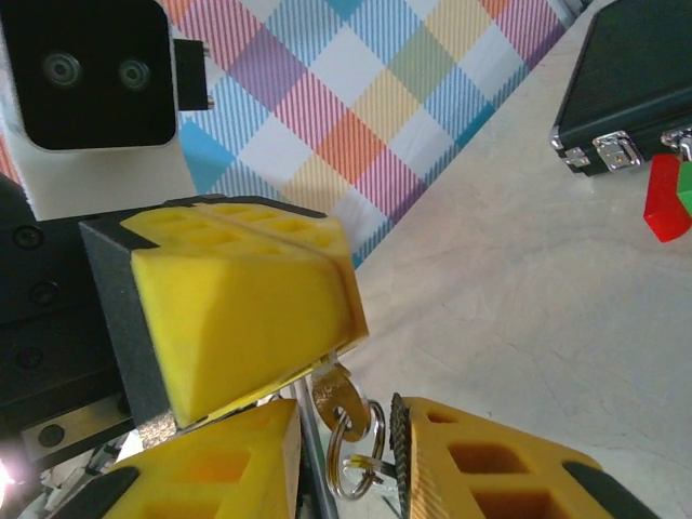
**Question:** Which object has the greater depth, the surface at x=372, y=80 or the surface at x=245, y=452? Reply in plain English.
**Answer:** That's the surface at x=372, y=80.

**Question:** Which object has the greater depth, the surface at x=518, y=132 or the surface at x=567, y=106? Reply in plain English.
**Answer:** That's the surface at x=518, y=132.

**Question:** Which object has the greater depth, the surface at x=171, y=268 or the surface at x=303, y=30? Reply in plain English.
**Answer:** That's the surface at x=303, y=30.

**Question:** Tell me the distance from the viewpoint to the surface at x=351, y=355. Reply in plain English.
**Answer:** It's 554 mm away.

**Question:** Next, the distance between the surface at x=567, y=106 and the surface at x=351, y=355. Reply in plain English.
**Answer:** I'd say 369 mm.

